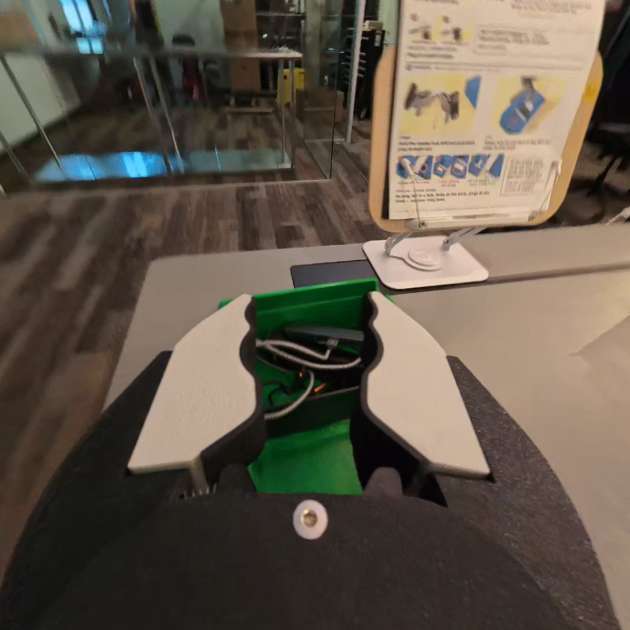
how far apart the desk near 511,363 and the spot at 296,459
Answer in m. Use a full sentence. The spot at 296,459 lies at a distance from the desk near 511,363 of about 0.343 m.
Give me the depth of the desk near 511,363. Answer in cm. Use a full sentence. Looking through the camera, the desk near 511,363 is about 43.4 cm away.
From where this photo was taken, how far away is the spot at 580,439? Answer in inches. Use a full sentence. In camera coordinates, the spot at 580,439 has a depth of 14.0 in.
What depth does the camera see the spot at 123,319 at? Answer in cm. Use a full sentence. Measured from the camera, the spot at 123,319 is 145.4 cm away.
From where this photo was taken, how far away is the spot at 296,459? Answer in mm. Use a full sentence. The spot at 296,459 lies at roughly 328 mm from the camera.
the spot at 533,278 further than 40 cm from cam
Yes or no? Yes.
